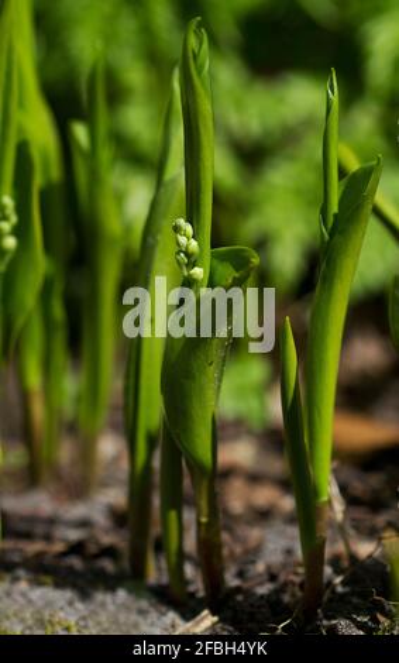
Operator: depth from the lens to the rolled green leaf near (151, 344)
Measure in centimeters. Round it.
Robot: 45cm.
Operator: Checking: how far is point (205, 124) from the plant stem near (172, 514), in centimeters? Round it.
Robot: 12cm.
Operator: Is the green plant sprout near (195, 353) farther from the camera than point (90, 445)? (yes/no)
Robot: No.
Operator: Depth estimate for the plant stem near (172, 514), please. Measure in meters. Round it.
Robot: 0.45m.
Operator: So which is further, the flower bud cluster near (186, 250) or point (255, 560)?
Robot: Point (255, 560).
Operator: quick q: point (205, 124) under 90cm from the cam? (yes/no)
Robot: Yes.
